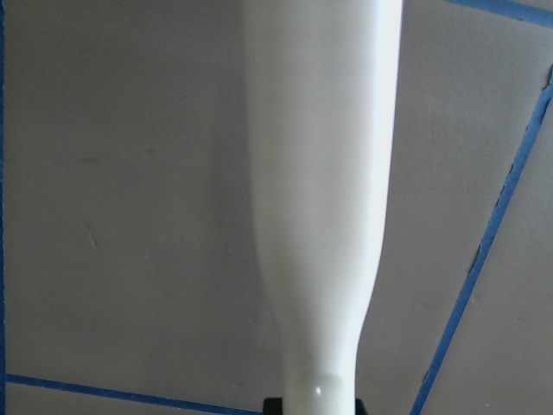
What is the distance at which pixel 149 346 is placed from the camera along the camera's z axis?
37.2 cm

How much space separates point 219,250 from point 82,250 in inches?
4.55

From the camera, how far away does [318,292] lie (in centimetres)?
11.1

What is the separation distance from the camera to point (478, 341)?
377 mm

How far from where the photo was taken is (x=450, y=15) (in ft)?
0.934

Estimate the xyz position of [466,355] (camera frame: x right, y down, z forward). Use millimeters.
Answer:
(181, 143, 382)

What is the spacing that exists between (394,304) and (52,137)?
31.9 centimetres

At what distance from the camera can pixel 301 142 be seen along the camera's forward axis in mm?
109

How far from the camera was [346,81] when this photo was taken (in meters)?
0.107

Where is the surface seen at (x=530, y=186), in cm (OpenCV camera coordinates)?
(20.8, -1.6, 32.8)

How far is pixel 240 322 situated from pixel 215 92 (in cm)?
20.3

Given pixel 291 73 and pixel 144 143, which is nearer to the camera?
pixel 291 73

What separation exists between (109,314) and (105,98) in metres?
0.190

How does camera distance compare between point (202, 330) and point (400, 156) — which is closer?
point (400, 156)

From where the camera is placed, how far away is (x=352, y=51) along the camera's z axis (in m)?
0.106

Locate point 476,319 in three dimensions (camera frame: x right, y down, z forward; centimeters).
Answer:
(18.4, 10.5, 37.0)

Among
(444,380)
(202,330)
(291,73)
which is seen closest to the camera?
(291,73)

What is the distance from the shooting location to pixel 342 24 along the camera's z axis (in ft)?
0.345

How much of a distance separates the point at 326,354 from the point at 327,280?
2.2 cm

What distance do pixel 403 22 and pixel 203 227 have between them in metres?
0.219

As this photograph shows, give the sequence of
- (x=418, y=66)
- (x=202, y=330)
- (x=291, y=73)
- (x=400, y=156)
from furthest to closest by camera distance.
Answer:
(x=202, y=330)
(x=400, y=156)
(x=418, y=66)
(x=291, y=73)

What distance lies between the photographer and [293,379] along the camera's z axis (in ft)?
0.383
